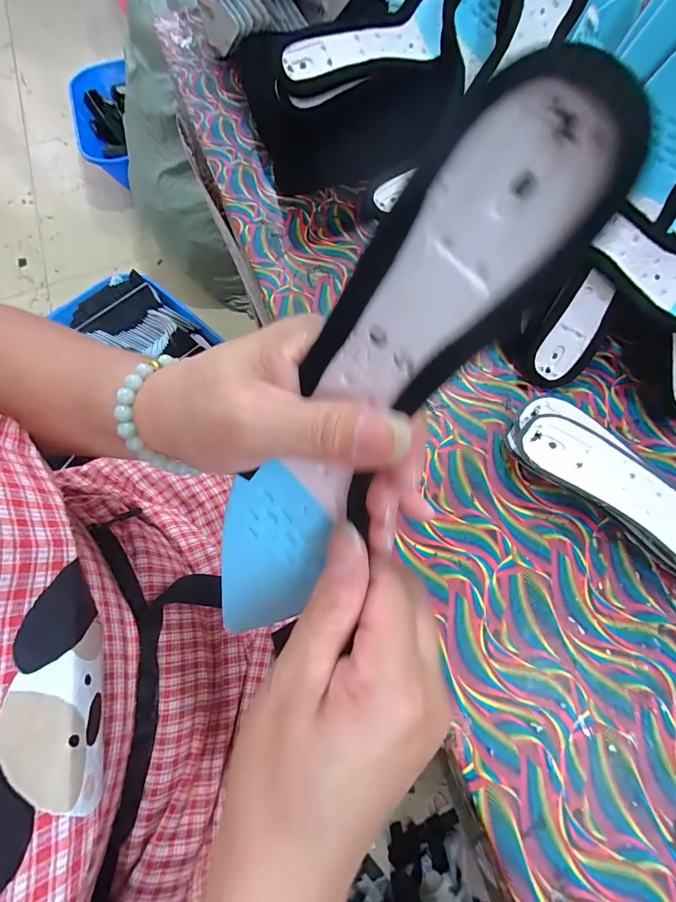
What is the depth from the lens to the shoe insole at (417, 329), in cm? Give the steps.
Edge pixels: (632, 71), (224, 616)
True size across the line of sight ≈ 26.2 cm
Size in the image = sqrt((632 - 224)^2 + (616 - 71)^2) = 681 px
Focal length ≈ 380 px
Depth = focal length * true size / size in the image = 380 * 26.2 / 681 = 14.6 cm
